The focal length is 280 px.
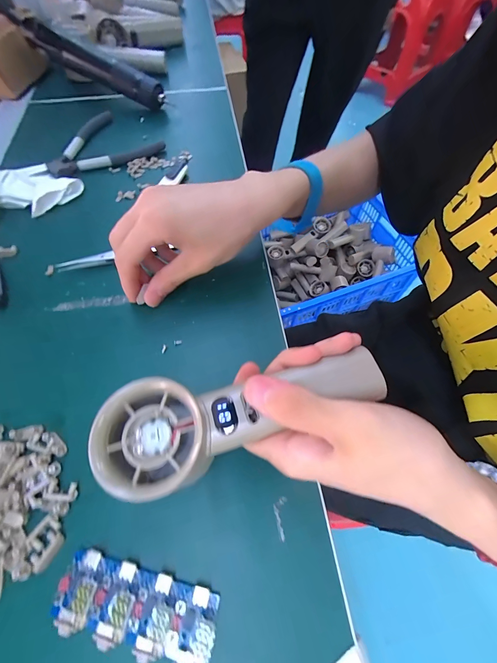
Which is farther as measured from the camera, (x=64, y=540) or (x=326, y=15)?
(x=326, y=15)

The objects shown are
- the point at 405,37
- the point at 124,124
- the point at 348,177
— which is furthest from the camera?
the point at 405,37

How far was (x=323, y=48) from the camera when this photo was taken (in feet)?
2.458

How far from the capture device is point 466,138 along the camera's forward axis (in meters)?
0.229

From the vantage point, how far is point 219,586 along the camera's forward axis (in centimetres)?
16.4

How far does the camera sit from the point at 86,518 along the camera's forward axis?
6.91 inches

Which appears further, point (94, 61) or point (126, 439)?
point (94, 61)

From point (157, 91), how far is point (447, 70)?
34.2 cm

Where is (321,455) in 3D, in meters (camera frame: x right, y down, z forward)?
(0.037, 0.063, 0.145)

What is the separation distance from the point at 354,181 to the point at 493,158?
0.419 feet

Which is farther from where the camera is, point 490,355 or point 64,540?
point 490,355

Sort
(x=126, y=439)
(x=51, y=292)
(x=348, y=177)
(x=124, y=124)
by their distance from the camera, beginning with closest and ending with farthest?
1. (x=126, y=439)
2. (x=51, y=292)
3. (x=348, y=177)
4. (x=124, y=124)

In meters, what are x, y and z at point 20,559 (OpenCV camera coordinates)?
(-0.131, 0.132, 0.164)

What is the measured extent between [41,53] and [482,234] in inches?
22.81

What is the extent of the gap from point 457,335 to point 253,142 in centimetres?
85.7

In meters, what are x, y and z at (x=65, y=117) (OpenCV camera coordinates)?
(-0.282, -0.330, 0.439)

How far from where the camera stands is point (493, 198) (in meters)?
0.202

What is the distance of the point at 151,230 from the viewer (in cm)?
20.1

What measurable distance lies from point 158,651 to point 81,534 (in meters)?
0.073

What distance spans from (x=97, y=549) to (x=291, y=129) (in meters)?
1.160

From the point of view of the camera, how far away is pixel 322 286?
0.913 m

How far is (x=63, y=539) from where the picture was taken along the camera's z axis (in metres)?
0.169

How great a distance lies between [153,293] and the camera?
23.8 centimetres
